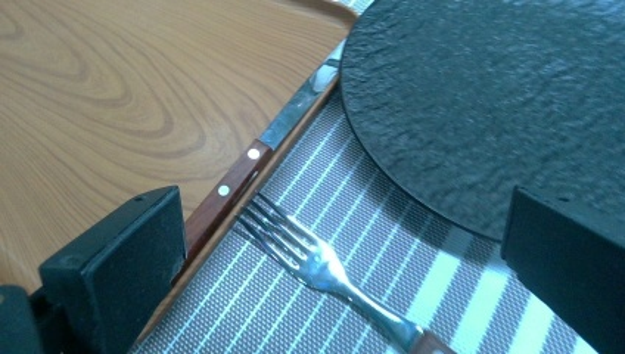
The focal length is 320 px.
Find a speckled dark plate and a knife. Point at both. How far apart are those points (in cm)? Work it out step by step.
Speckled dark plate: at (482, 81), depth ≈ 19.5 cm
Knife: at (215, 207), depth ≈ 17.5 cm
Gap across the image ≈ 17.4 cm
Depth gap = 19.5 - 17.5 = 2.0 cm
Distance = √(gap across the image² + depth gap²) = √(17.4² + 2.0²) = 17.5 cm
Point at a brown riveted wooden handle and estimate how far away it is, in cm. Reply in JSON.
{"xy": [428, 338], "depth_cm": 14.3}
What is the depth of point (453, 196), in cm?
15.9
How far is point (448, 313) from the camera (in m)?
0.15
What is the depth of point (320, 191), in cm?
18.8
